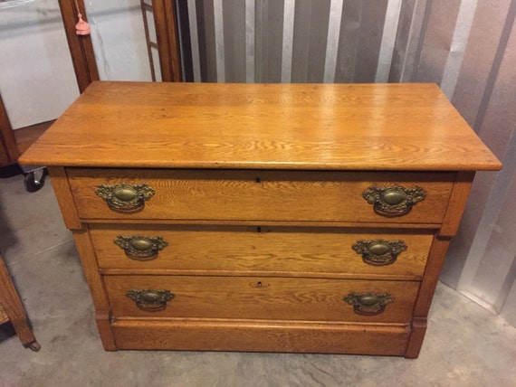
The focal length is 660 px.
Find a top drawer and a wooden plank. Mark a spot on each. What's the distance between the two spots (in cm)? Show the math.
Top drawer: at (260, 195), depth ≈ 162.2 cm
Wooden plank: at (263, 129), depth ≈ 166.0 cm
Offset in the image plane ≈ 16.6 cm
Depth offset = 166.0 - 162.2 = 3.8 cm
Total distance = √(offset in the image plane² + depth offset²) = √(16.6² + 3.8²) = 17.0 cm
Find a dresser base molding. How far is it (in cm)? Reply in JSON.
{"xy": [262, 335], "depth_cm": 190.0}
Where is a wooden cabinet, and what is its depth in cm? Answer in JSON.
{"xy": [263, 212], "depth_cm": 165.1}
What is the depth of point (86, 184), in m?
1.62
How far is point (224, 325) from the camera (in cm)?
188.9
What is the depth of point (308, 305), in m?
1.85
